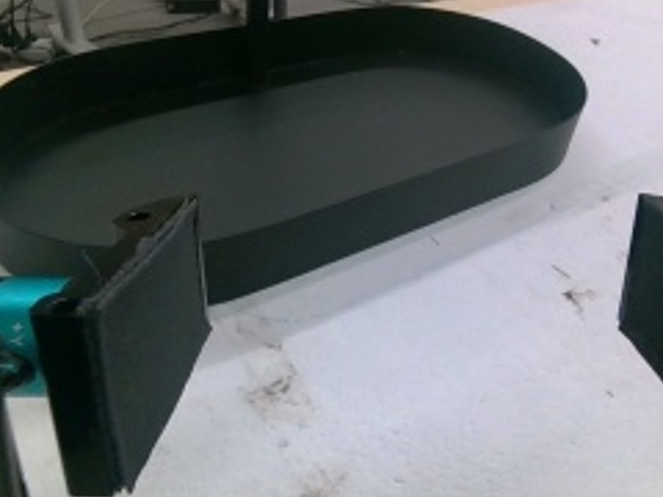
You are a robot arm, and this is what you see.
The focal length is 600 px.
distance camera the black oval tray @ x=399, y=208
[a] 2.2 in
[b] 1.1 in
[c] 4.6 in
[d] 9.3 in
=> d
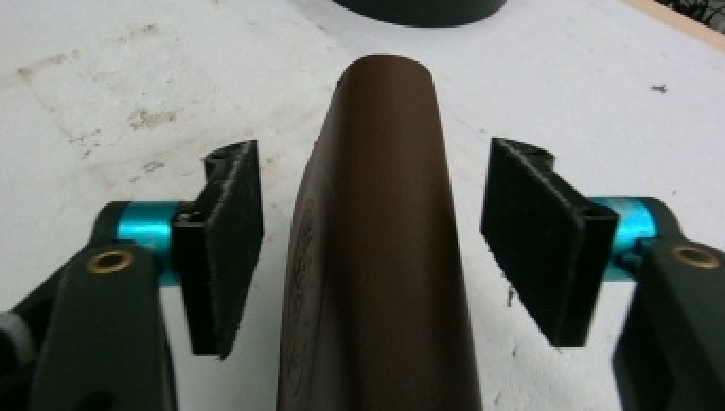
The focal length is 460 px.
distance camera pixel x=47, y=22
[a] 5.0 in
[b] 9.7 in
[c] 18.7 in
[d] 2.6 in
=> b
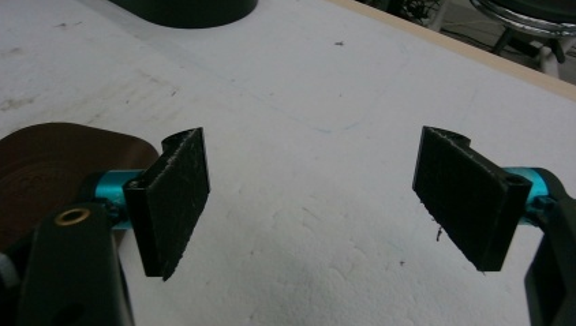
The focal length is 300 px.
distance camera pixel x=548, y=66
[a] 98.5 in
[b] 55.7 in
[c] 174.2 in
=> b
